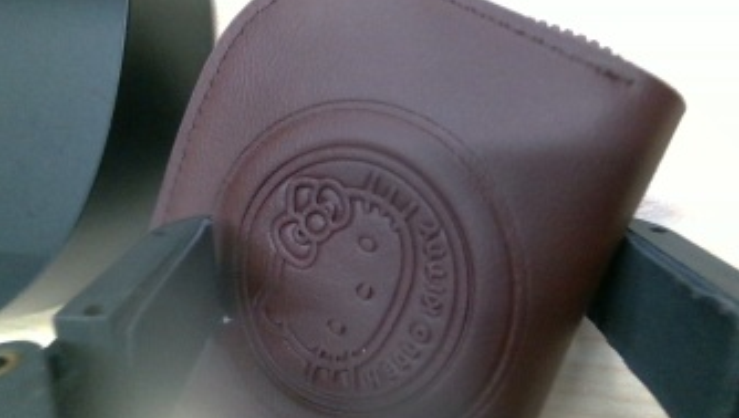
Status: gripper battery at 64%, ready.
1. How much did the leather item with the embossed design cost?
Can't tell from the photo.
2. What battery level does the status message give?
64%
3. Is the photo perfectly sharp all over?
No, it's somewhat blurry.
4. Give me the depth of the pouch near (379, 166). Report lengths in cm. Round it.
9
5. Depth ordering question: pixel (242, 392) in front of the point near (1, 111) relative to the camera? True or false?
true
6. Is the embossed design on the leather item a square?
No, it's round.
